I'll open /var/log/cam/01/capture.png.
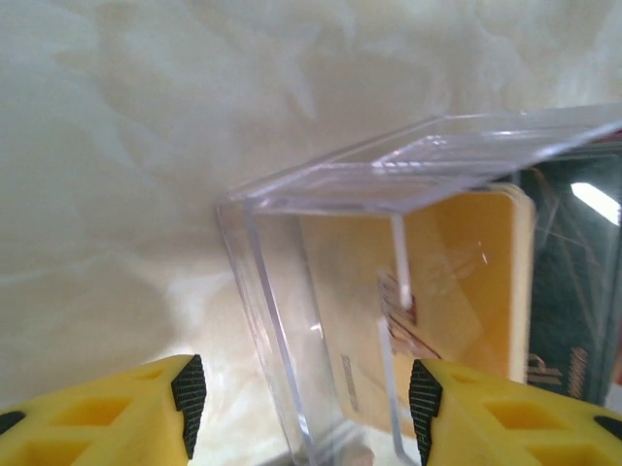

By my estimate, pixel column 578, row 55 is 8 inches from the camera.
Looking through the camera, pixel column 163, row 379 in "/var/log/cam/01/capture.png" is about 3 inches away.
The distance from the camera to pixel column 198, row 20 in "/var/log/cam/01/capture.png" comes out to 3 inches.
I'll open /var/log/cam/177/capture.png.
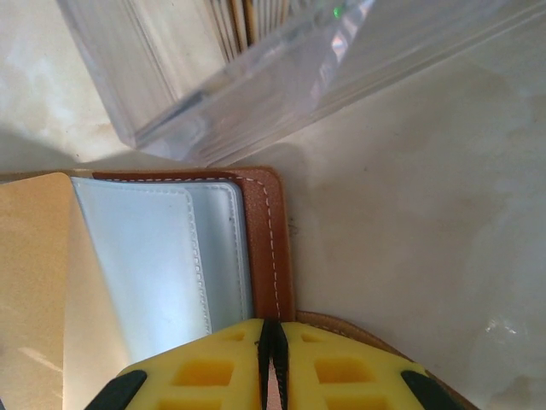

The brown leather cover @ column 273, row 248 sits 3 inches from the camera.
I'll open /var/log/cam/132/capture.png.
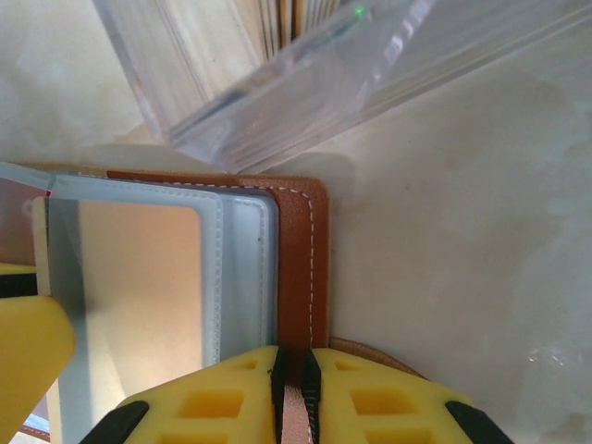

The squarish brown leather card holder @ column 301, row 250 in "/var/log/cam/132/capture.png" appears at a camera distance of 3 inches.
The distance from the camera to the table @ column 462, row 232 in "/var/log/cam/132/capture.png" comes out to 3 inches.
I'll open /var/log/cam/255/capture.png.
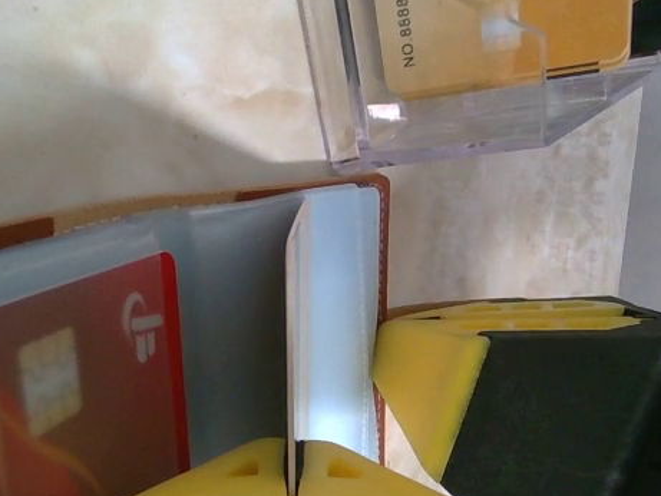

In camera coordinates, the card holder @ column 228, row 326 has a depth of 4 inches.
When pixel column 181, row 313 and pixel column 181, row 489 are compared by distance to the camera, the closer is pixel column 181, row 489.
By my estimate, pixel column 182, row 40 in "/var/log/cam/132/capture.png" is 3 inches from the camera.
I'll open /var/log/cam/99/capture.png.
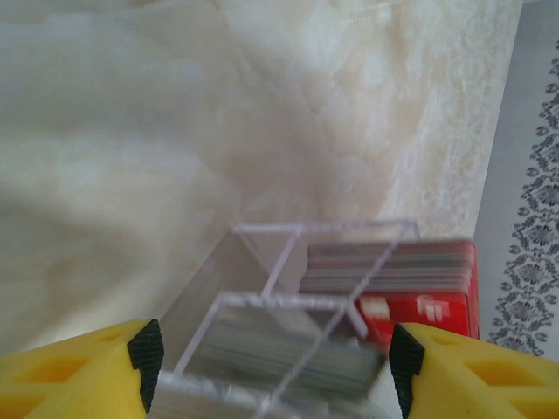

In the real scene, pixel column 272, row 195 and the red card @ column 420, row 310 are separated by 3 inches, point to point.
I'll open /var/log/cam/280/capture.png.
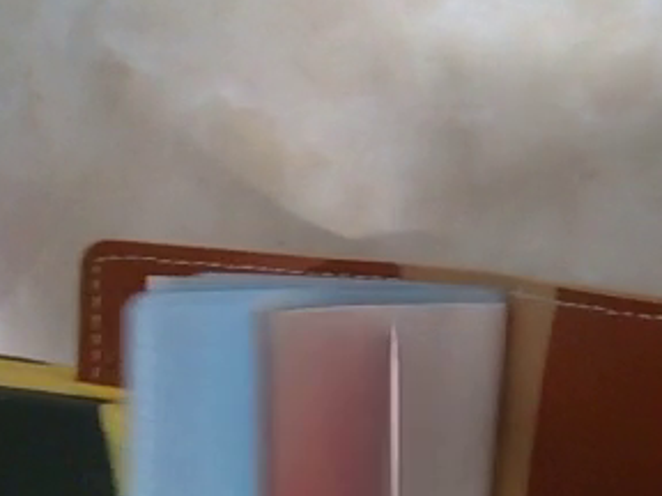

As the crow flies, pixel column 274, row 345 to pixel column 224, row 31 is 4 inches.
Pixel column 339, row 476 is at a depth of 5 inches.
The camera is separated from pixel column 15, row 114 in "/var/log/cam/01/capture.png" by 3 inches.
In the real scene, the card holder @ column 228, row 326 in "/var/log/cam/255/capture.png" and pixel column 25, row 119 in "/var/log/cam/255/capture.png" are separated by 2 inches, point to point.
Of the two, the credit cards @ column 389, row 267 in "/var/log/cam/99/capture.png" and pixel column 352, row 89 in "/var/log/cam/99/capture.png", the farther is pixel column 352, row 89 in "/var/log/cam/99/capture.png".
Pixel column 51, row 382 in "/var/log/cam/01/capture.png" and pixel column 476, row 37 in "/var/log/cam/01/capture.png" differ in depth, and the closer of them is pixel column 51, row 382 in "/var/log/cam/01/capture.png".
